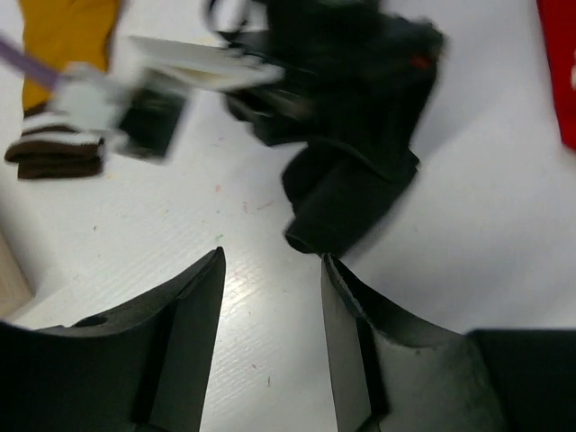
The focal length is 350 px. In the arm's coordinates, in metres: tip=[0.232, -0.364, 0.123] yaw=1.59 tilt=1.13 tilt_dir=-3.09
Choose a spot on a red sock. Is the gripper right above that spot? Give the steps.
Red sock: pixel (556, 40)
Spot straight below the gripper: (288, 279)
Gap right in the image ≈ 0.197 m
Gap up in the image ≈ 0.174 m
Image right, in the arm's axes = (cos(yaw), sin(yaw)) = (cos(1.59), sin(1.59)) = (-0.019, 1.000)
Image up, in the arm's axes = (-sin(yaw), cos(yaw)) = (-1.000, -0.019)
Move = gap right × image right + gap up × image up = 0.197 × (-0.019, 1.000) + 0.174 × (-1.000, -0.019) = (-0.178, 0.194) m
Target = tip + move = (0.232, -0.364) + (-0.178, 0.194) = (0.054, -0.170) m
Distance to move = √((-0.178)² + 0.194²) = 0.263 m
Lined up (within 0.02 m)? 0.263 ≥ 0.02, so no
